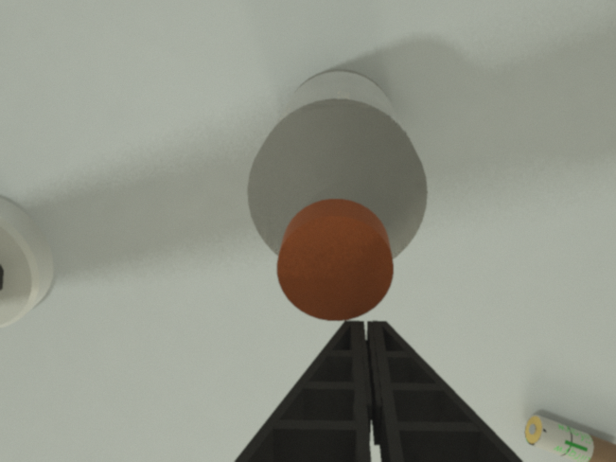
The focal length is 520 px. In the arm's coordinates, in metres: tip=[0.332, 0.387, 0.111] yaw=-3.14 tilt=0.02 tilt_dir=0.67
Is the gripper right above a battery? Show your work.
Battery: at (571, 442)
Where the gripper would land: (360, 274)
Error right in the picture: about 0.160 m
Error up in the picture: about -0.195 m
Picture right, in the arm's axes = (cos(yaw), sin(yaw)) = (cos(-3.14), sin(-3.14)) = (-1.000, -0.002)
Picture up, in the arm's axes = (-sin(yaw), cos(yaw)) = (0.002, -1.000)
Move = error right * picture right + error up * picture up = 0.160 * (-1.000, -0.002) + (-0.195) * (0.002, -1.000) = (-0.160, 0.195) m
Target = tip + move = (0.332, 0.387) + (-0.160, 0.195) = (0.172, 0.582) m
Length of the move = sqrt((-0.160)^2 + 0.195^2) = 0.252 m
Lined up (within 0.02 m)? 0.252 >= 0.02, so no
